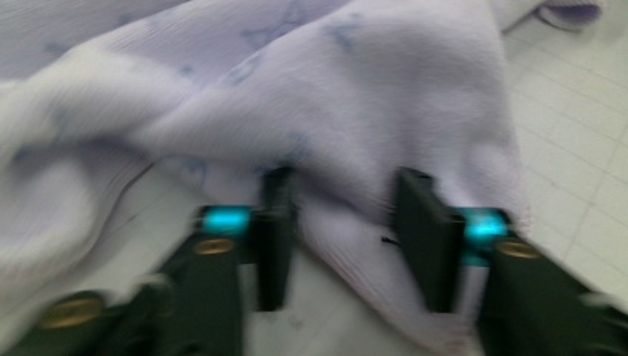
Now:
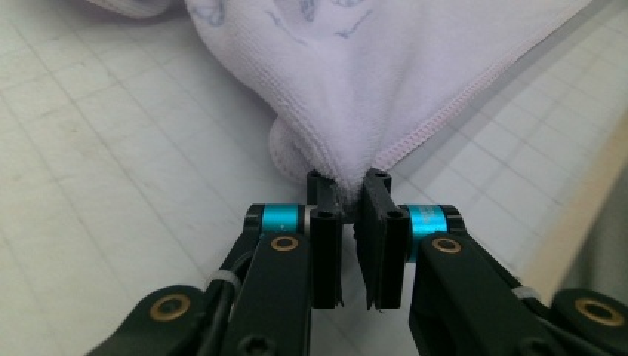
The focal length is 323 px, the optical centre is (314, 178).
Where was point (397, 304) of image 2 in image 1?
on the gripper
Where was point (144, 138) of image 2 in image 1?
out of view
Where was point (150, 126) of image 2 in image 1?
out of view
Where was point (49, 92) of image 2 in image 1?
out of view
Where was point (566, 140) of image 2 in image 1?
out of view
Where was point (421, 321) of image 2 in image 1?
on the gripper
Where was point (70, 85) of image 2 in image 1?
out of view
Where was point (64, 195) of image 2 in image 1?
out of view
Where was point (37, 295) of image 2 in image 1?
out of view
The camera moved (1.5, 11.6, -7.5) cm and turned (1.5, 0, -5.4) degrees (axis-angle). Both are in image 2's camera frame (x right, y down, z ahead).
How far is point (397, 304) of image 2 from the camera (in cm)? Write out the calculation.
Same point in image 1: it moves with the camera, so can't triangulate
Depth ≈ 8.0 cm
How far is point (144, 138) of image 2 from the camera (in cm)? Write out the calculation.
Same point in image 1: out of view, so can't triangulate
Depth ≈ 12.9 cm
